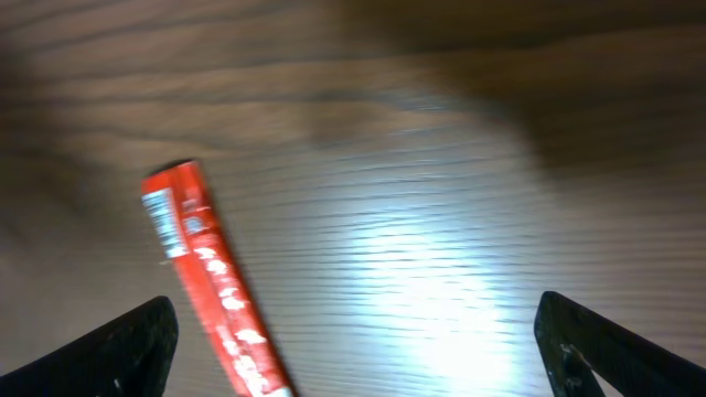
which way do i move the gripper sideways to get away from the white barcode strip at (156, 200)?
Answer:
right
Is the red packet at (178, 202) within a 5.7 cm straight-line reach from the fingertips of the gripper? Write 1 for yes and 0 for no.
Answer:
0
Is advancing the gripper 3 cm enough to take its fingertips past the white barcode strip at (156, 200)? Write 1 for yes and 0 for no.
Answer:
0
